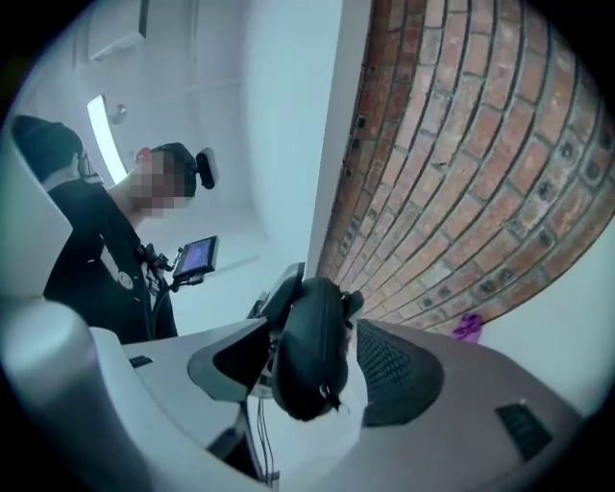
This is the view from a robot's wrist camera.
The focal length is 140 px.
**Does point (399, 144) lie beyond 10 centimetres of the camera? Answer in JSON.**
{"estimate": true}

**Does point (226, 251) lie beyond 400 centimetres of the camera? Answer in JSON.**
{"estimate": false}

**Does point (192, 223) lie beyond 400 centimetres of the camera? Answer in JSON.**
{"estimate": false}

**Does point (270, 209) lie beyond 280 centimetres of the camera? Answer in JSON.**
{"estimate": false}

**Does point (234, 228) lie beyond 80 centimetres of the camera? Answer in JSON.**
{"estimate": true}

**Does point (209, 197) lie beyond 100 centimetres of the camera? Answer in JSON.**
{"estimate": true}

